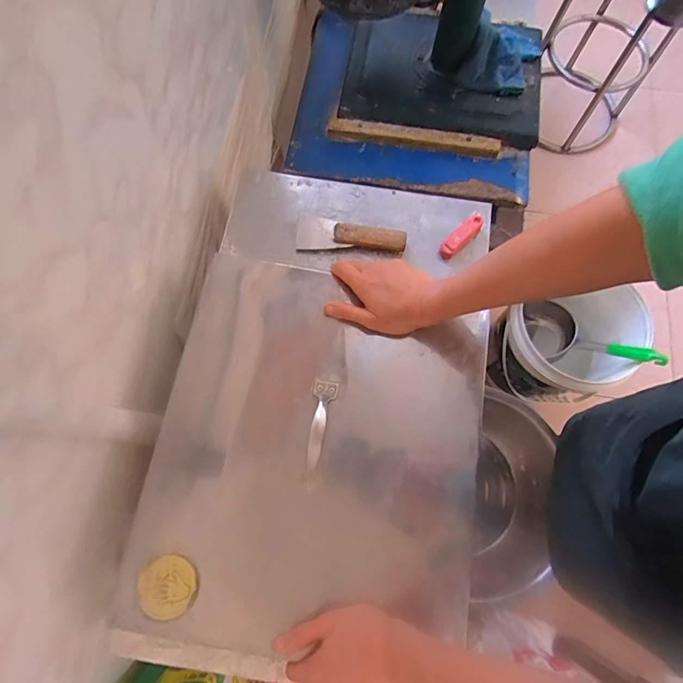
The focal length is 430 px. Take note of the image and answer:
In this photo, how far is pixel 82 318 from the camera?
367 millimetres

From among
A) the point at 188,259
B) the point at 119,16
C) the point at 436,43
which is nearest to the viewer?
the point at 119,16

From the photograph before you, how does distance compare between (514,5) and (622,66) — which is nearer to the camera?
(514,5)

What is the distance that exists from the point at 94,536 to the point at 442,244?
51.5 cm

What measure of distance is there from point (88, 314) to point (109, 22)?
24.0cm

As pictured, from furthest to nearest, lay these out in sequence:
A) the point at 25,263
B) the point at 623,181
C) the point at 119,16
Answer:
the point at 119,16
the point at 25,263
the point at 623,181

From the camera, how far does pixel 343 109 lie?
0.856 metres

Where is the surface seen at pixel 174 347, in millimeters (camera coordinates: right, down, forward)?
(-219, 8, 567)

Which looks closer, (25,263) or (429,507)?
(25,263)

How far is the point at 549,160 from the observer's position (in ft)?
4.999

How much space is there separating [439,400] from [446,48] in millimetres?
716

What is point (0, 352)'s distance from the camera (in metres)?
0.287

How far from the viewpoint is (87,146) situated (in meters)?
0.343

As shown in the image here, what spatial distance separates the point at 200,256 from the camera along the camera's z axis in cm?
60.1

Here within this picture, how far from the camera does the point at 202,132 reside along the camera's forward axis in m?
0.562

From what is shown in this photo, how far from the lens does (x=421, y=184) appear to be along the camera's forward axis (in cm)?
86.8

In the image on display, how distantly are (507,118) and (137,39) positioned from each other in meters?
0.715

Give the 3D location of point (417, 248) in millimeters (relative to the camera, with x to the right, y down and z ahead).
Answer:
(100, -123, 566)

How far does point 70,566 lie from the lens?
0.407 m

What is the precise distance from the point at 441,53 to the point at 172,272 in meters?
0.722

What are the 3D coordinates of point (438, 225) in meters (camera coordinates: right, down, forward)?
(0.133, -0.160, 0.595)

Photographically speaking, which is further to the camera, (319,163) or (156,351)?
(319,163)

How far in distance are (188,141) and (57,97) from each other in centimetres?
23.1
